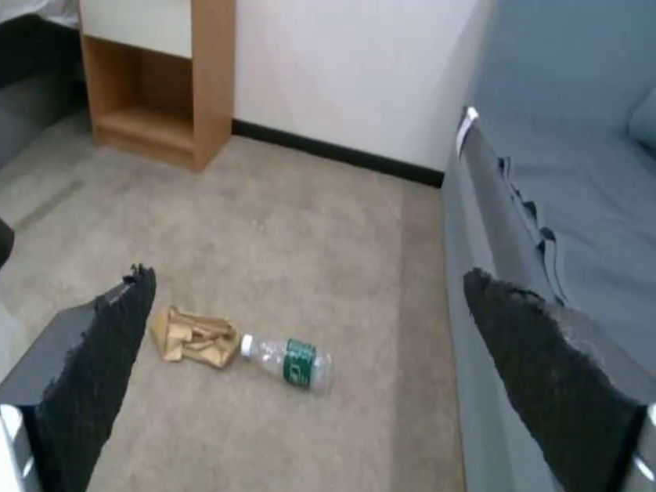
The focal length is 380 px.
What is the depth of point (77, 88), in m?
1.552
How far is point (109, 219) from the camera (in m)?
1.045
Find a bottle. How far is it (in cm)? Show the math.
Location: (292, 359)
Endpoints: (241, 343), (331, 375)
Size in the image = sqrt((331 - 241)^2 + (375 - 343)^2) = 96 px
Physical size: about 18.3 cm
Depth = focal length * physical size / size in the image = 380 * 18.3 / 96 = 72.4 cm
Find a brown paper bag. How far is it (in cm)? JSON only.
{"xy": [206, 339], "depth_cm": 75.6}
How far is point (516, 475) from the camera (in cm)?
43.6
